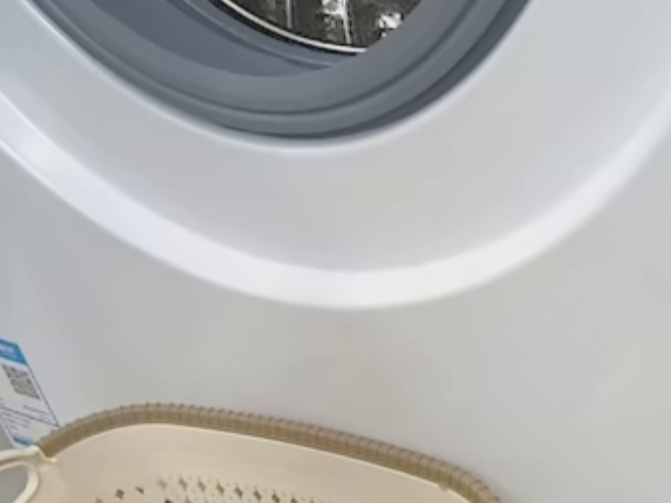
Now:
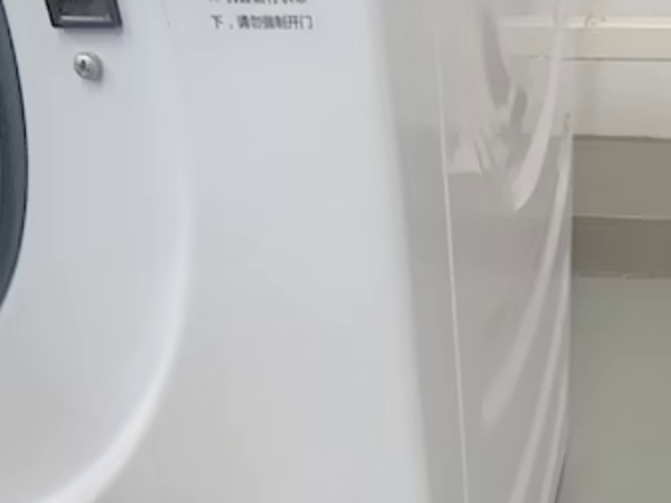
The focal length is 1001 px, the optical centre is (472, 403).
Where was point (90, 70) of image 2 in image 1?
out of view
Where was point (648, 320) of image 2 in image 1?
out of view
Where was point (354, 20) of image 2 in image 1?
out of view
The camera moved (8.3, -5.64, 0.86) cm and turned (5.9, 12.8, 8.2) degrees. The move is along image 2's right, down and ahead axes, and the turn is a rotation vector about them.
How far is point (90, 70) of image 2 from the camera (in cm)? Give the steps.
Same point in image 1: out of view, so can't triangulate
Depth ≈ 29.0 cm
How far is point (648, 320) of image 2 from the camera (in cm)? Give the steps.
Same point in image 1: out of view, so can't triangulate
Depth ≈ 100.3 cm
